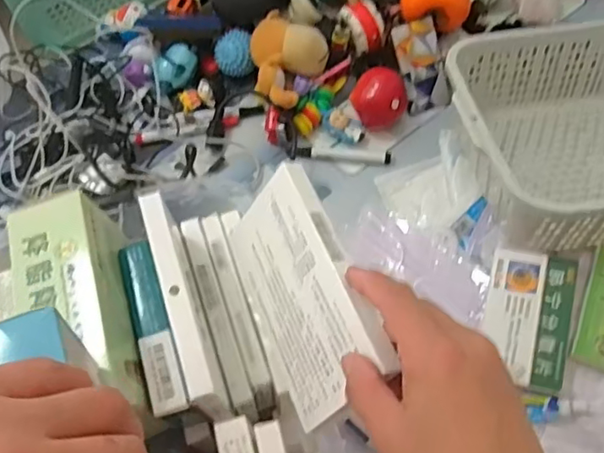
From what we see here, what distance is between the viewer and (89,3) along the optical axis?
91.2 cm

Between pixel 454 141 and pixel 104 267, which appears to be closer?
pixel 104 267

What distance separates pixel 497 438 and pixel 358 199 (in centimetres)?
48.3

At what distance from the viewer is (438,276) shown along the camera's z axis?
26.14 inches

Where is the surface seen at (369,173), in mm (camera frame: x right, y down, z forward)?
(83, -65, 738)

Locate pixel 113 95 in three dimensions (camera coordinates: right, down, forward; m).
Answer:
(-0.248, -0.173, 0.792)

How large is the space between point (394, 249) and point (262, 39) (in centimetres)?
30.8

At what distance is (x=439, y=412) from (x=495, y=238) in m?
0.437

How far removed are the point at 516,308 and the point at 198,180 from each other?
39.2 cm

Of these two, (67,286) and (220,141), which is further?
(220,141)

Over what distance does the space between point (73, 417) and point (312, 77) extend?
0.612 meters

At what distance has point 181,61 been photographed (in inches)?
30.90

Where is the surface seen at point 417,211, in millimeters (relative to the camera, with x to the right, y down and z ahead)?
(136, -17, 705)

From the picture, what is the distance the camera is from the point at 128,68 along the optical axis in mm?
787

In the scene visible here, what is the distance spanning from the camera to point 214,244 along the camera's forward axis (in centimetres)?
47.8

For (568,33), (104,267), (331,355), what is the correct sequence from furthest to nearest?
(568,33), (104,267), (331,355)

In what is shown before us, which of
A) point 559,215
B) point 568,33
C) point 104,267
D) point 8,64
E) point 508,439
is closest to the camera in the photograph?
point 508,439

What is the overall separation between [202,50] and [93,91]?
0.154 meters

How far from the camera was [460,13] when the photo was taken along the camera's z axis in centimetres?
74.4

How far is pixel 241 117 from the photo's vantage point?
78.6 cm

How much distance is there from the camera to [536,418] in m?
0.578

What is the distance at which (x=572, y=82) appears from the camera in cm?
74.0

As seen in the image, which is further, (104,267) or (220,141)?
(220,141)
